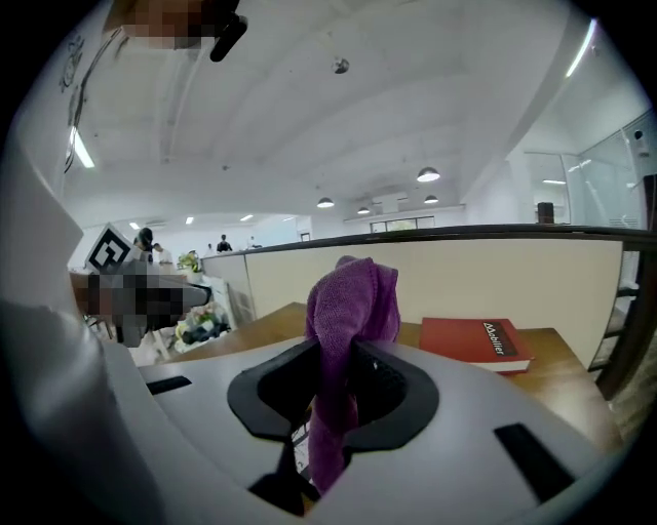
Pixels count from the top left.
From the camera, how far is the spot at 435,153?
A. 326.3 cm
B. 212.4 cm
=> A.
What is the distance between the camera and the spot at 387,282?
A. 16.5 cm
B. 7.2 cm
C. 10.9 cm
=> C.
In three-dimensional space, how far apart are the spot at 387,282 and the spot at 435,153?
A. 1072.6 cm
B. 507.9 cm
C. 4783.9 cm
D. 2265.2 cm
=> B.
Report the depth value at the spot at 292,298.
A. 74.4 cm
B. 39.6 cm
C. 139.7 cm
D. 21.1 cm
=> A.
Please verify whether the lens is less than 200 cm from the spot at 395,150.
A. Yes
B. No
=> B.
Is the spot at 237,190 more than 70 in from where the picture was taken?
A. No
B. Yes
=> B.
